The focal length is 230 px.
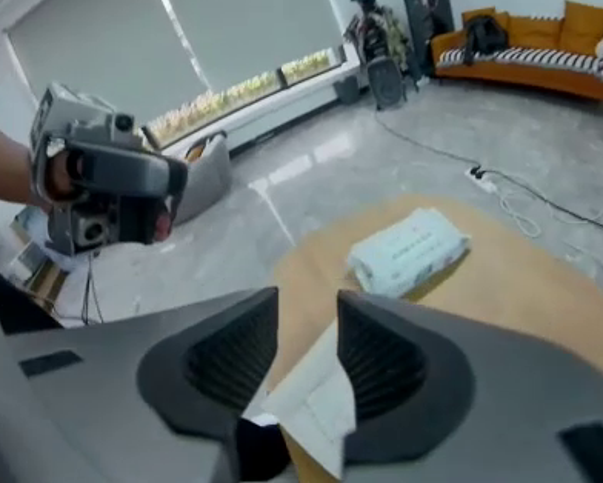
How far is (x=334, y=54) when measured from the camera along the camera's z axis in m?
2.358

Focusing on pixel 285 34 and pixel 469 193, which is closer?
pixel 469 193

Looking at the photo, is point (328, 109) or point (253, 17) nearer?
point (253, 17)

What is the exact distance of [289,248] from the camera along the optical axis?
124.0 cm

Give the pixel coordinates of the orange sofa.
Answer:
(529, 51)

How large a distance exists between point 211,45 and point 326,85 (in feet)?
4.562

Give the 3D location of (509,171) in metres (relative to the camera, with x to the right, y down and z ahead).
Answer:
(1.135, -0.313, 0.947)

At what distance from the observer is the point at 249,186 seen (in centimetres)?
182.3

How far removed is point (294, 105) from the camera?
7.554 ft

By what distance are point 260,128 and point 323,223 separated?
5.409 ft

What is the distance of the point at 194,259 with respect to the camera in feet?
4.716

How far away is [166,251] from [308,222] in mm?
1063

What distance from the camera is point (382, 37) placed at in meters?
1.508

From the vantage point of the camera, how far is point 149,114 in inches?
77.46

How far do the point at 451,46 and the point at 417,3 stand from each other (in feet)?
2.285

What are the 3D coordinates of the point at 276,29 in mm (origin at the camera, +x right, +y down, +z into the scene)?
(-321, -2271, 1847)

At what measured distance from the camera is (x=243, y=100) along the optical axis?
7.665 feet

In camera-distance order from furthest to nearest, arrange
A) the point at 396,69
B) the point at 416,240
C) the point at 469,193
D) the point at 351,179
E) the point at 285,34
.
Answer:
the point at 285,34 > the point at 396,69 > the point at 351,179 > the point at 469,193 > the point at 416,240
